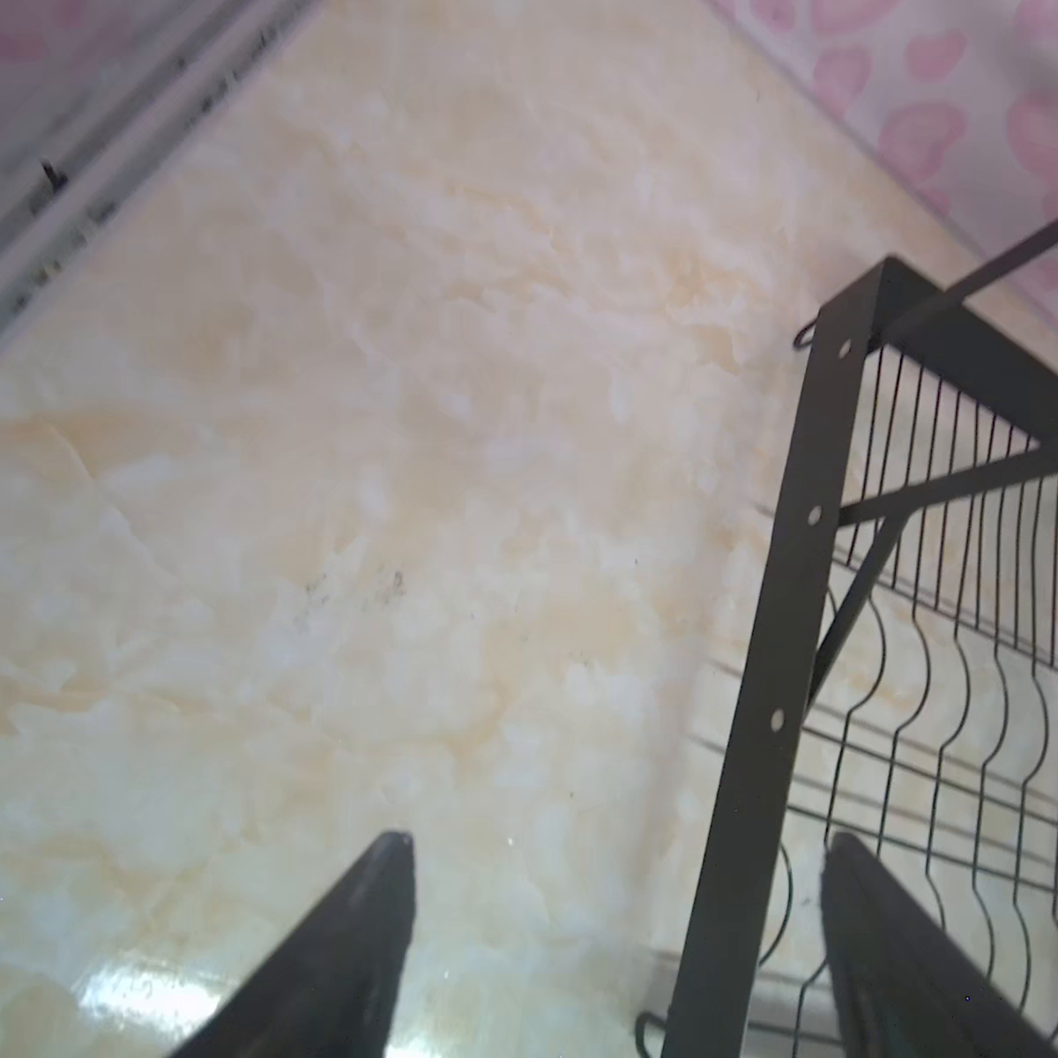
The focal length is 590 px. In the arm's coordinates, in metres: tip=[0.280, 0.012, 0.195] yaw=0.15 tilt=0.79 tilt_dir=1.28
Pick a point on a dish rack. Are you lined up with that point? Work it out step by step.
Dish rack: at (961, 711)
Where the gripper would land if lowered straight down: (440, 749)
Gap right in the picture ≈ 0.324 m
Gap up in the picture ≈ 0.007 m
Picture right, in the arm's axes = (cos(yaw), sin(yaw)) = (cos(0.15), sin(0.15)) = (0.989, 0.149)
Picture up, in the arm's axes = (-sin(yaw), cos(yaw)) = (-0.149, 0.989)
Move = gap right × picture right + gap up × picture up = 0.324 × (0.989, 0.149) + 0.007 × (-0.149, 0.989) = (0.319, 0.055) m
New position = tip + move = (0.280, 0.012) + (0.319, 0.055) = (0.599, 0.067) m
Distance to move = √(0.319² + 0.055²) = 0.324 m
Lined up (within 0.02 m)? 0.324 ≥ 0.02, so no
